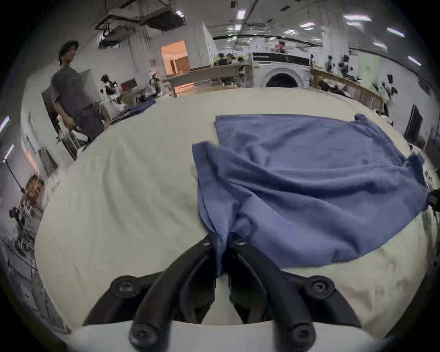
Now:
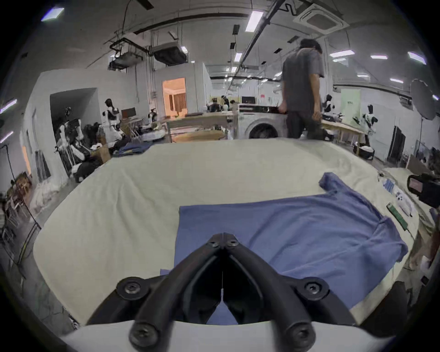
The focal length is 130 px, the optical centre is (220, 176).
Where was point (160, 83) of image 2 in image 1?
[157, 49]
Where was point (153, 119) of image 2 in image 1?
[155, 86]
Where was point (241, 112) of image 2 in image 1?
[255, 60]
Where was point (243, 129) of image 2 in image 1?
[258, 80]
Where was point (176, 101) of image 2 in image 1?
[178, 65]
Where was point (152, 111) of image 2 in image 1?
[154, 76]
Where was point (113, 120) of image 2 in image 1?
[112, 94]
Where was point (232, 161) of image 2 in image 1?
[255, 104]
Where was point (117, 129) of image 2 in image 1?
[119, 102]
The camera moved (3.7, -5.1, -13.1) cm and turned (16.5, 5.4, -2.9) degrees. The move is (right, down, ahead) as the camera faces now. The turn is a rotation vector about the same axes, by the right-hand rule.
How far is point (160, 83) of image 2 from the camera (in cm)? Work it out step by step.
Match in image 1: (157, 49)
Lens distortion: too large to triangulate
Estimated depth ≈ 463.2 cm
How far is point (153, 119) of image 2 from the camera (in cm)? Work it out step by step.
Match in image 1: (155, 86)
Lens distortion: too large to triangulate
Estimated depth ≈ 306.9 cm
